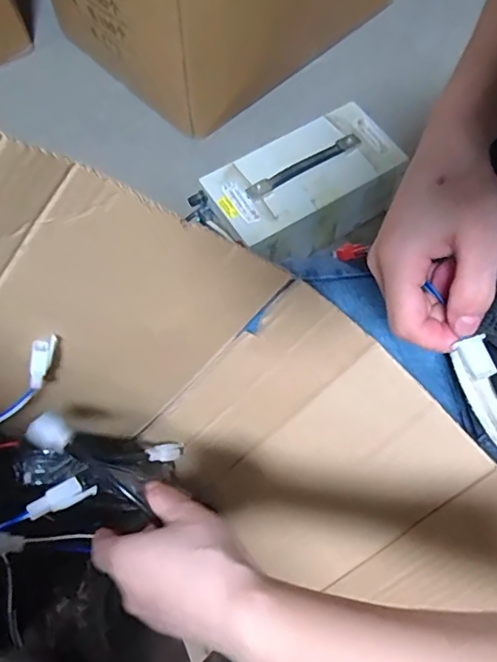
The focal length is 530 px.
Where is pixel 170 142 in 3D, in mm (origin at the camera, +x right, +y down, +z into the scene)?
(-163, -392, 1097)

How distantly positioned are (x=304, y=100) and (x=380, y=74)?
0.618 ft

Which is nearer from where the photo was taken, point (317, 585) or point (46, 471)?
point (46, 471)

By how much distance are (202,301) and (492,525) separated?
0.259 meters

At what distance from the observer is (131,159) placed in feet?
3.592

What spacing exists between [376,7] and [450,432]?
1.100 metres

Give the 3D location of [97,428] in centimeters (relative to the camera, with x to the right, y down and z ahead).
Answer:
(-12.0, 7.8, 41.7)

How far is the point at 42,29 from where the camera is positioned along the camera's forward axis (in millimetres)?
1181

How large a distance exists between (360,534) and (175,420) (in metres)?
0.176

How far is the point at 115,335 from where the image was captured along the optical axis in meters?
0.354

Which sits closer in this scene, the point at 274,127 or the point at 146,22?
the point at 146,22

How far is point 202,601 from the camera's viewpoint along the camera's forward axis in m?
0.244

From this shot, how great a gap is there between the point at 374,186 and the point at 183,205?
48.0 centimetres

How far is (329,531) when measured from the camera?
0.434m

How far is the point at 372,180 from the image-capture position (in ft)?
2.650

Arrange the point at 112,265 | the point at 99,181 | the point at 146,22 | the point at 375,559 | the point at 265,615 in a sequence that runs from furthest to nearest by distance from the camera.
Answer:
the point at 146,22 > the point at 375,559 > the point at 112,265 > the point at 99,181 > the point at 265,615

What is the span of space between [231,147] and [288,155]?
1.146 feet

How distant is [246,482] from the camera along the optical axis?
45.2cm

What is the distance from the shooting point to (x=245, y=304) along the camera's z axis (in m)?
0.365

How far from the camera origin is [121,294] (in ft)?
1.091

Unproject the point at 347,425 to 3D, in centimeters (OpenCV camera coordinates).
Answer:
(7.8, 7.5, 41.7)

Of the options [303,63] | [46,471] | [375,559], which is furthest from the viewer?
[303,63]

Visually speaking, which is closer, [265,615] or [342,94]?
[265,615]
